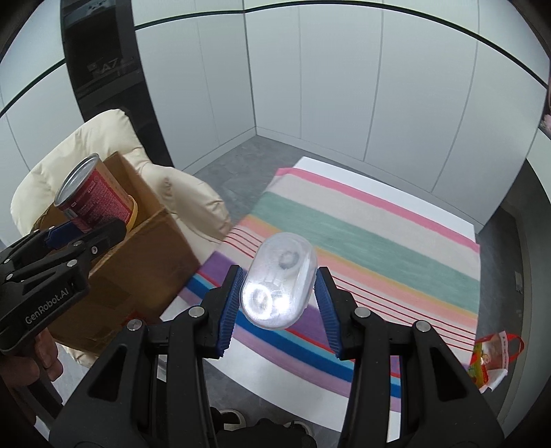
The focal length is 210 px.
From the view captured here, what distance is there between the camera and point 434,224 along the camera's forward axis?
409 millimetres

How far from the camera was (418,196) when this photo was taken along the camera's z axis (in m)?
1.086

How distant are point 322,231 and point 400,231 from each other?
0.178 m

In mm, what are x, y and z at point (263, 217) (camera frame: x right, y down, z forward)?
(-28, 0, 450)

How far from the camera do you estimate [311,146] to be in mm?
1402

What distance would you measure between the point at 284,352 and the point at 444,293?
0.323 metres

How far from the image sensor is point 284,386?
235 mm

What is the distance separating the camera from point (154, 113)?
2.988 ft

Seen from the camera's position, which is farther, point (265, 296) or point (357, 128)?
point (357, 128)

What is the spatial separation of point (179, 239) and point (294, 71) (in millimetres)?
1237

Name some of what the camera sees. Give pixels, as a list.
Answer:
- clear plastic case (279, 279)

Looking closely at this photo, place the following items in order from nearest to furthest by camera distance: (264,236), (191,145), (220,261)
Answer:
1. (220,261)
2. (264,236)
3. (191,145)

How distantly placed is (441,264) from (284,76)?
51.72 inches

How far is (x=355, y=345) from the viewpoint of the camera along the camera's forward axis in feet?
0.203

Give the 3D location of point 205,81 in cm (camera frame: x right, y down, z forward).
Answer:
(-43.6, -82.8, 105.3)

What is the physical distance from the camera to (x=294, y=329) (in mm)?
297

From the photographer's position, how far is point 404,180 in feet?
3.588

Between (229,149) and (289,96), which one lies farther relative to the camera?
(229,149)
